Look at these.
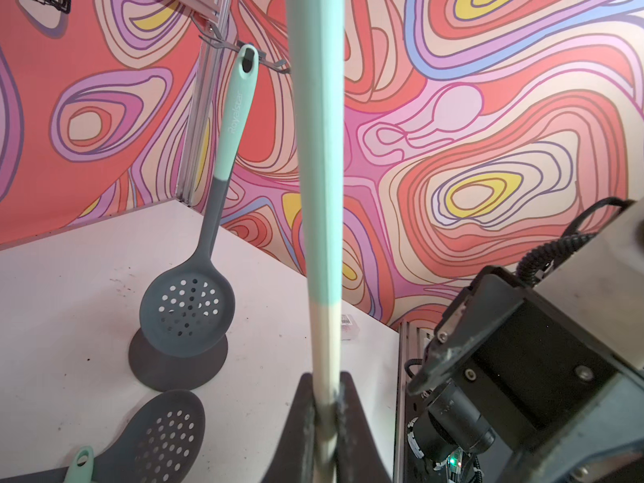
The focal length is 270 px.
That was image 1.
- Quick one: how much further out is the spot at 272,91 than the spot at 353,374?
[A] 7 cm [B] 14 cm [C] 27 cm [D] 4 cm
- [B]
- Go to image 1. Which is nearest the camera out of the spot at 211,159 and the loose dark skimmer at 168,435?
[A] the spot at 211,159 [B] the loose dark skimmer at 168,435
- [B]
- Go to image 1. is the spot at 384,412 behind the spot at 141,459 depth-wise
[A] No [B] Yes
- [B]
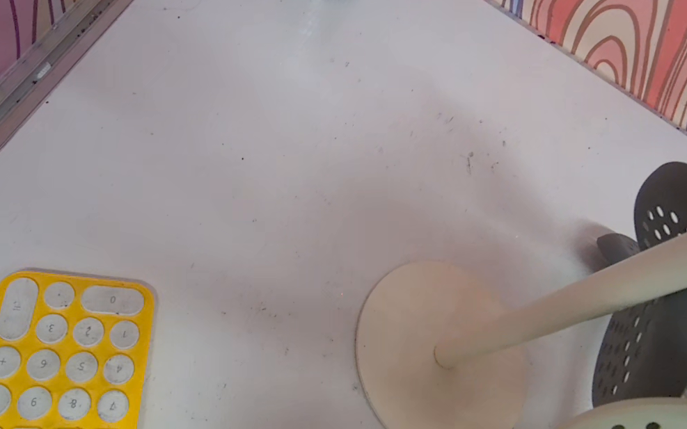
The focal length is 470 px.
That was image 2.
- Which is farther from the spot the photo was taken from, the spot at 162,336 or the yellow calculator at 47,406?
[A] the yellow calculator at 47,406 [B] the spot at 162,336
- [B]
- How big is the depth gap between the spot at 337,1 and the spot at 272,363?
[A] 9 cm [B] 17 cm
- [B]
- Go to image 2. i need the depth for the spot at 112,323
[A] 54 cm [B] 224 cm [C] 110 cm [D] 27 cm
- [D]
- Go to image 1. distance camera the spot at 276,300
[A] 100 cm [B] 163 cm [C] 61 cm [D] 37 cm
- [C]
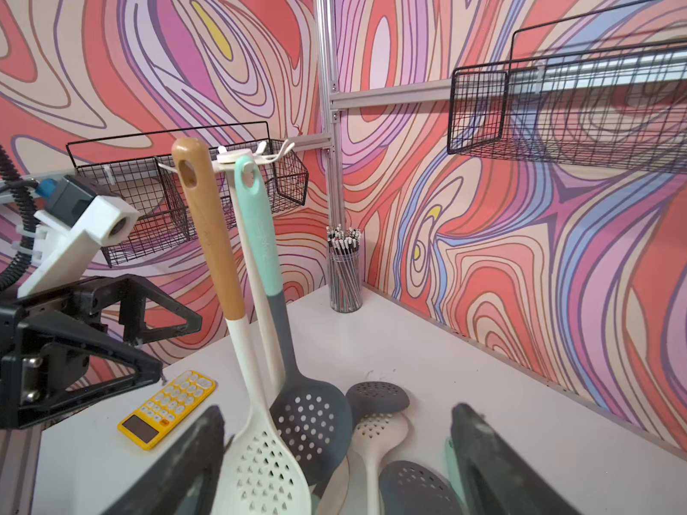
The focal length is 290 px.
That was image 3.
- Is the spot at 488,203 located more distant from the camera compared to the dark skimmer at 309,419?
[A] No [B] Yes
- [B]
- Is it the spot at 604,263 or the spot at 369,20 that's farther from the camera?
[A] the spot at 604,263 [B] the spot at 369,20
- [B]
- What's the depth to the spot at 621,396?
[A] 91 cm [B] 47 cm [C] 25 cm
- [B]
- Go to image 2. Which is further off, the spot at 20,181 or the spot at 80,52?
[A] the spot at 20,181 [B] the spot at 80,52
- [B]
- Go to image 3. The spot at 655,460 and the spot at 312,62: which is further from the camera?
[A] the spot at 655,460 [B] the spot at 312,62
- [B]
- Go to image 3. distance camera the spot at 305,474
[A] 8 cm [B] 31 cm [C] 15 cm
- [B]
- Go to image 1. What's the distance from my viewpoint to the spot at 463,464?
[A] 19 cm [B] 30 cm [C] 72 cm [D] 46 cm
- [D]
